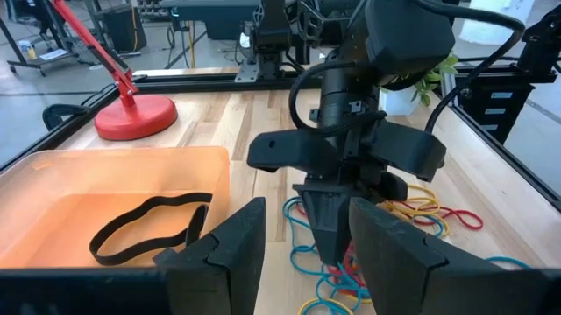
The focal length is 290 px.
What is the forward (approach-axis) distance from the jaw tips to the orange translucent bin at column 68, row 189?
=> Close to 24.2 centimetres.
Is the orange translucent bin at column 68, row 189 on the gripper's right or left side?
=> Should be left.
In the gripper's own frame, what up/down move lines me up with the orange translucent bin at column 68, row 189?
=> The gripper should go 11.0 centimetres down.
